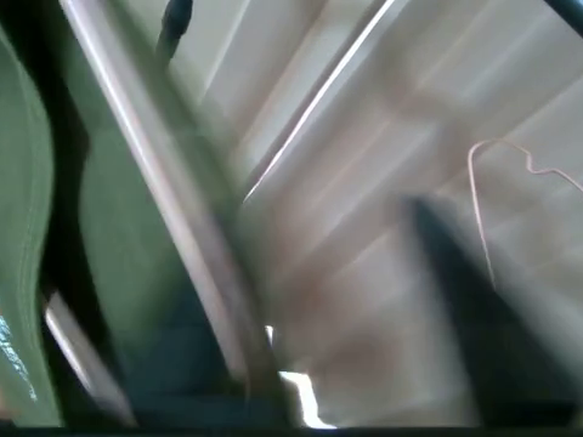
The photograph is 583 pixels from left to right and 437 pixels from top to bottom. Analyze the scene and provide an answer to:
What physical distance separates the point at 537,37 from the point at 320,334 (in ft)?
2.551

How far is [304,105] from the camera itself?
2.373 feet

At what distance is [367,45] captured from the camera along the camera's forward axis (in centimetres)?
58.8

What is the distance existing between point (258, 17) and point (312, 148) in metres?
0.243

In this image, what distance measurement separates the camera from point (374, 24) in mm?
564

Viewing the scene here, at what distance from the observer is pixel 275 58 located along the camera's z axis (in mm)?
685

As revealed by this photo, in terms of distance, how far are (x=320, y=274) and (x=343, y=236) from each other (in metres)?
0.140

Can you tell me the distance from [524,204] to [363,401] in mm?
690

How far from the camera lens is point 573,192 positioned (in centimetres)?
51.4

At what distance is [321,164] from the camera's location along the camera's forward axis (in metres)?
0.756

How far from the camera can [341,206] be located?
77.3cm

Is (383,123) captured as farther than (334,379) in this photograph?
No

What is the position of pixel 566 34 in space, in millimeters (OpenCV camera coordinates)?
(312, -209, 436)

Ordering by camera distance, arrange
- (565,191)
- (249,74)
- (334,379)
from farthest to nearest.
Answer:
(334,379) > (249,74) > (565,191)

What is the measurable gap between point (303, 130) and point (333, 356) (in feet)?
1.917

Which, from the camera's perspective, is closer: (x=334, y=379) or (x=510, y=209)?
(x=510, y=209)

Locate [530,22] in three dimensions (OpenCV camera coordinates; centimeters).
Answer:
(27.6, -22.7, 44.5)

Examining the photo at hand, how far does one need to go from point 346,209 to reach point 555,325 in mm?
399

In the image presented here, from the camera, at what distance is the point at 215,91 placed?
0.778 m

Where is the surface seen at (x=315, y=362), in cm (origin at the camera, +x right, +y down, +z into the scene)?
(6.5, 38.9, 106.8)

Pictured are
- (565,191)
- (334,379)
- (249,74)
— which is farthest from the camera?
(334,379)

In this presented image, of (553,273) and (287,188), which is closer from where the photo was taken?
(553,273)

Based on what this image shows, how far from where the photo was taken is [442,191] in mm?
631
